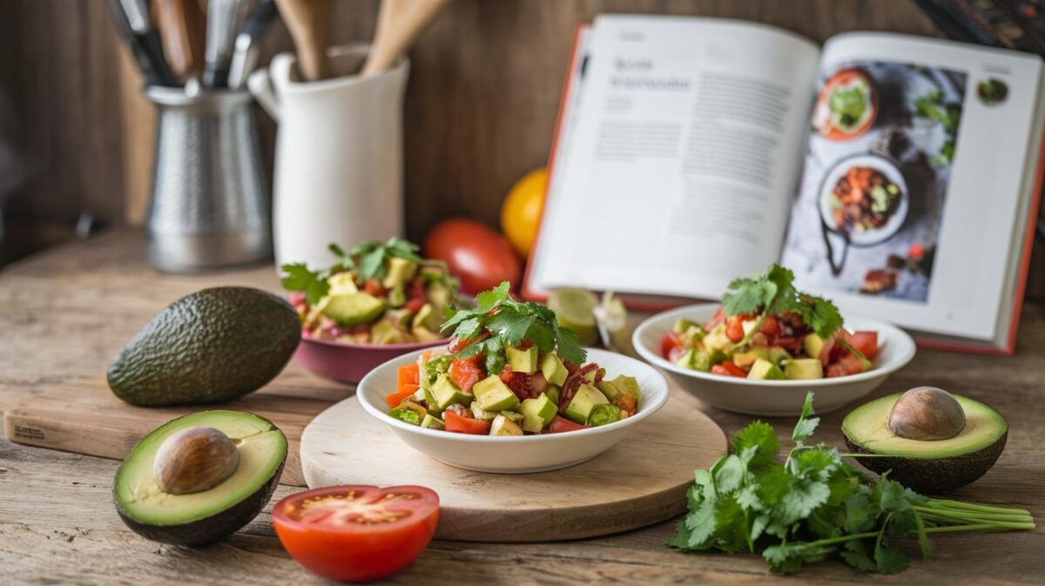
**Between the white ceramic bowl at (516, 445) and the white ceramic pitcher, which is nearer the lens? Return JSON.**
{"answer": "white ceramic bowl"}

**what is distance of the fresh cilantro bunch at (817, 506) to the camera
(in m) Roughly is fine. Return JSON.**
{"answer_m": 0.9}

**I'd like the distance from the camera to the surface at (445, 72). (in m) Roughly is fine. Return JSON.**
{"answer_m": 1.5}

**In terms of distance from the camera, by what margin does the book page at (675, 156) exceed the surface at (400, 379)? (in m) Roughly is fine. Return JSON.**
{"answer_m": 0.3}

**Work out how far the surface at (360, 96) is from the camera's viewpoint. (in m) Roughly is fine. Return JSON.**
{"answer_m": 1.4}

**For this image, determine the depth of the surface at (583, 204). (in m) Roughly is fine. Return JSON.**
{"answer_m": 1.4}

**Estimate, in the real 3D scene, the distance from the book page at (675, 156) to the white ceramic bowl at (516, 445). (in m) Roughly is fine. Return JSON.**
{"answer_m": 0.4}

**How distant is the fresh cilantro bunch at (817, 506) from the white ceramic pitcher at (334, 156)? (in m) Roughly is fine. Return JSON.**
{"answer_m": 0.6}

